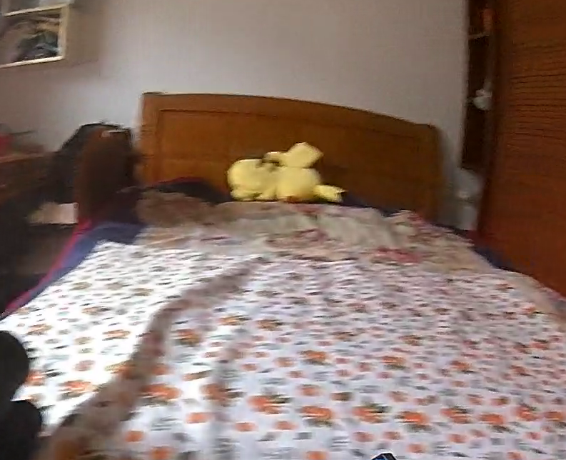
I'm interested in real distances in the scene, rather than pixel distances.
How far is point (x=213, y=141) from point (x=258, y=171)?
Just about 306 millimetres.
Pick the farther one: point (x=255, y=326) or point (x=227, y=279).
Probably point (x=227, y=279).
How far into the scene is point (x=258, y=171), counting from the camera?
Depth: 1903 millimetres.
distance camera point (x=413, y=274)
Looks like 1263 millimetres.
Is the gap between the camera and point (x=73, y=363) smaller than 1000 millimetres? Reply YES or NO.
YES.
